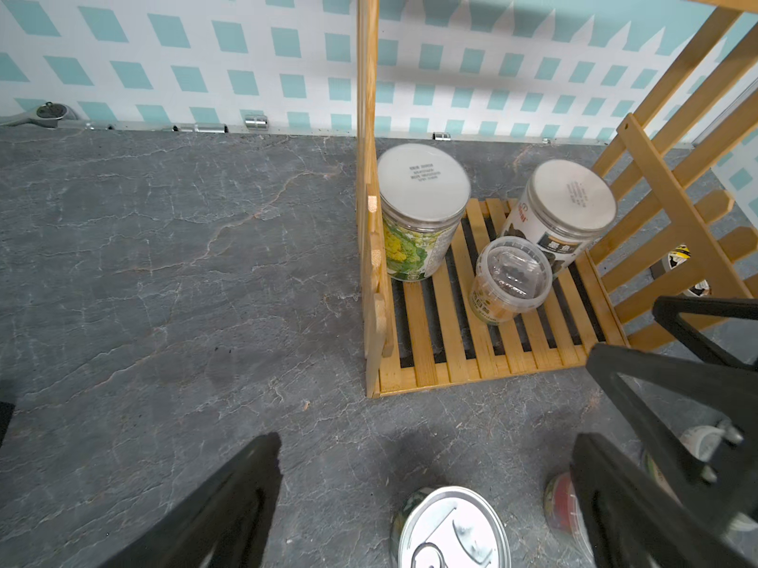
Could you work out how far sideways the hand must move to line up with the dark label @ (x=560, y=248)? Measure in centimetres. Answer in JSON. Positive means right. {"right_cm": 13.1}
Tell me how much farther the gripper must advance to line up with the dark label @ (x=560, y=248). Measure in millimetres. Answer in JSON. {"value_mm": 218}
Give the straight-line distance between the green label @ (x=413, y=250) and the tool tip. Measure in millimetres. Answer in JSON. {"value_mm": 202}
